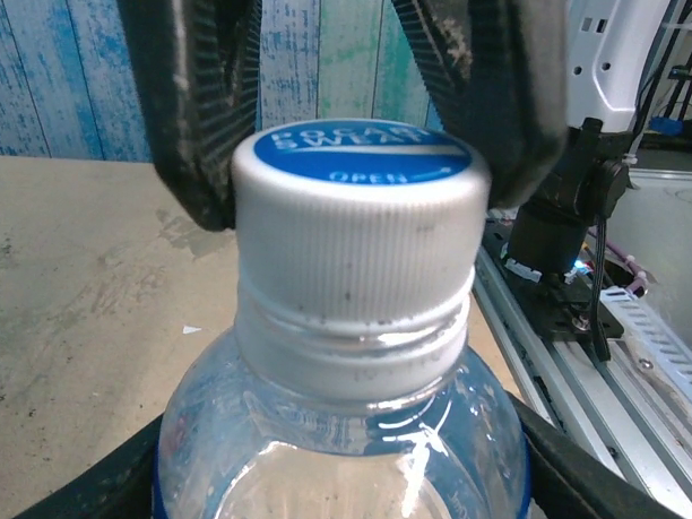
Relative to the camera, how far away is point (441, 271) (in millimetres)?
46

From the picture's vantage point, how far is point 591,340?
341 mm

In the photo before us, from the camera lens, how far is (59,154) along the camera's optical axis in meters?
0.662

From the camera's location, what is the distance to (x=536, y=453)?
6.5cm

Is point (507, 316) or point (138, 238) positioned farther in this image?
point (138, 238)

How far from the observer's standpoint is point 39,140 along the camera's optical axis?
650 mm

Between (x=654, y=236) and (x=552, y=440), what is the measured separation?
0.590m

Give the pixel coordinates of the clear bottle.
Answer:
(340, 467)

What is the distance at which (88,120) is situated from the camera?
63.8cm

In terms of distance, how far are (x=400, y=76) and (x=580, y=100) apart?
1.130 feet

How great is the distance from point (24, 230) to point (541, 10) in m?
0.518

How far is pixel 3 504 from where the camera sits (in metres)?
0.211

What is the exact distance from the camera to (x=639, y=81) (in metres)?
0.311

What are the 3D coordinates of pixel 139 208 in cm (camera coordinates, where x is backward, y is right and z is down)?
(-49.0, -23.1, -5.7)

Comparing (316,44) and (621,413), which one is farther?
(316,44)

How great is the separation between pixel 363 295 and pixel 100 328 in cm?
33.6

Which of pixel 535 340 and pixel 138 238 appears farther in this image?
pixel 138 238

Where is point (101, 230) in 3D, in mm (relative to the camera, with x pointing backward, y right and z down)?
(-445, -249, -30)
